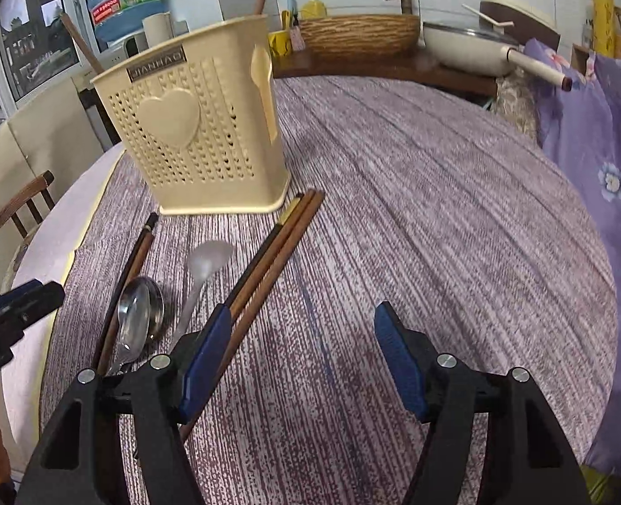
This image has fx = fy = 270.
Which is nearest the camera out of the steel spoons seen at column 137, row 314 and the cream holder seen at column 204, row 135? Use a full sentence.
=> Of the steel spoons seen at column 137, row 314 and the cream holder seen at column 204, row 135, the camera is closer to the steel spoons.
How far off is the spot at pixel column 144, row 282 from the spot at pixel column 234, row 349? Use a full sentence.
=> The direct distance between the spot at pixel column 234, row 349 and the spot at pixel column 144, row 282 works out to 79 mm.
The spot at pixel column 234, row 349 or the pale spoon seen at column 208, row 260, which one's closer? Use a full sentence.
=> Of the two, the pale spoon seen at column 208, row 260 and the spot at pixel column 234, row 349, the one nearest the camera is the spot at pixel column 234, row 349.
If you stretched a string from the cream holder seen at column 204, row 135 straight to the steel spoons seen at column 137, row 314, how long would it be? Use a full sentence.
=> The direct distance between the cream holder seen at column 204, row 135 and the steel spoons seen at column 137, row 314 works out to 133 mm.
